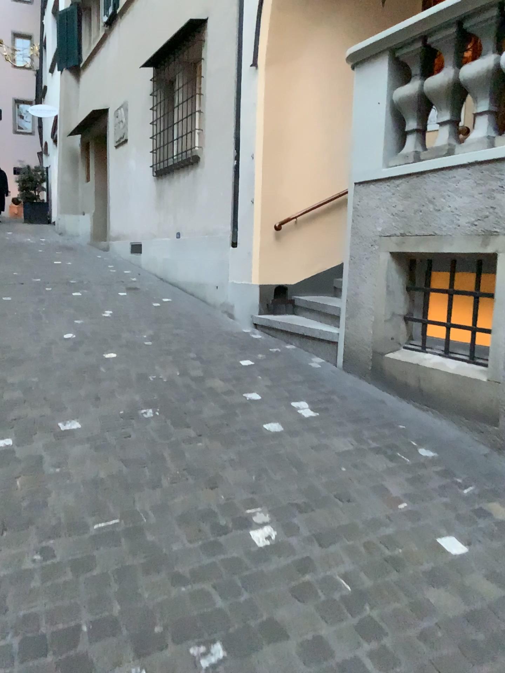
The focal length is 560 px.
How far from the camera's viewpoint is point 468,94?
3.18 m

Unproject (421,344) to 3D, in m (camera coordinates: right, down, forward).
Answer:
(1.17, 0.11, 3.83)

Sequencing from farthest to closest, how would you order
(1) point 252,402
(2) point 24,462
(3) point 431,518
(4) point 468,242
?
(1) point 252,402, (4) point 468,242, (2) point 24,462, (3) point 431,518

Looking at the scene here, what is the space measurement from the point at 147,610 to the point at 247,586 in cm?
34

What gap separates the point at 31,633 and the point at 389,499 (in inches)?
59.5

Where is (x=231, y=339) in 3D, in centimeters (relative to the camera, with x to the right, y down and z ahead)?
(-17, 9, 476)

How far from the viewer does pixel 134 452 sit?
9.02 ft

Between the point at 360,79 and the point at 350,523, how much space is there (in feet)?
10.2

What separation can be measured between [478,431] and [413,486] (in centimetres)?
81

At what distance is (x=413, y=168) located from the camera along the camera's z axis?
139 inches

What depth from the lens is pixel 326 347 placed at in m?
4.64

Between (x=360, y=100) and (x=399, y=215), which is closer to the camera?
(x=399, y=215)

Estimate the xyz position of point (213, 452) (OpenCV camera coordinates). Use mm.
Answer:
(-194, 621, 2807)

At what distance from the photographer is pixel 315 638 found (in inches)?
65.4

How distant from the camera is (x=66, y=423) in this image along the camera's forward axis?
9.88ft

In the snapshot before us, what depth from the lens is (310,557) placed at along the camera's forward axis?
2033 mm

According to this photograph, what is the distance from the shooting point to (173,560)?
1974 millimetres

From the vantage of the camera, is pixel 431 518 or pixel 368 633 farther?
pixel 431 518

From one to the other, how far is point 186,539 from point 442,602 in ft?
3.01

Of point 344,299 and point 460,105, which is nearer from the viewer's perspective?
point 460,105

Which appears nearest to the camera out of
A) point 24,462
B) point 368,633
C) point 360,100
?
point 368,633

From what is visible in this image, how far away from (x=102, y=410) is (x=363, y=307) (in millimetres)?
1899

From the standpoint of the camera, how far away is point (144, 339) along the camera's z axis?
459 centimetres
